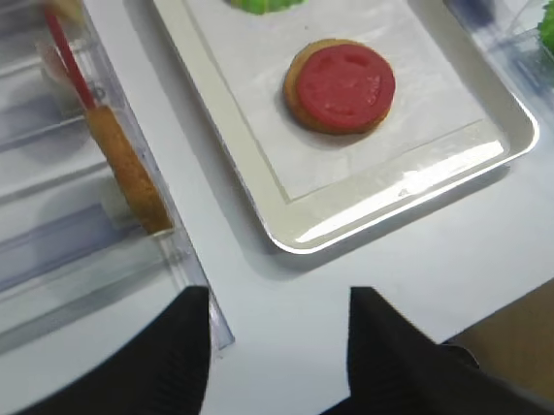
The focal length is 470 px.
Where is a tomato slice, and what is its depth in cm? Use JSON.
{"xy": [345, 82], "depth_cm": 40.8}
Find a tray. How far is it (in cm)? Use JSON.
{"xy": [304, 223], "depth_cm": 38.5}
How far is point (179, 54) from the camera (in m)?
0.41
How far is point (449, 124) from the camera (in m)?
0.43
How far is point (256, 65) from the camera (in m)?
0.44
